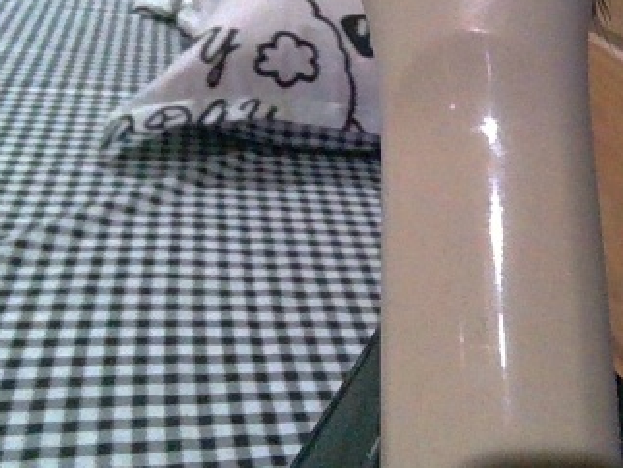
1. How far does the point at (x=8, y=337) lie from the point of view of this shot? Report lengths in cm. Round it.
58 cm
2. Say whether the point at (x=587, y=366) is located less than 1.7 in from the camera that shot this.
no
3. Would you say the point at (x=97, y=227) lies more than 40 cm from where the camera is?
yes
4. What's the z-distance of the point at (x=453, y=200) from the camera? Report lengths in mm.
74 mm
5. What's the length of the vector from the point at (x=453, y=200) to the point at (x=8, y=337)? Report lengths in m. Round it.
0.56 m
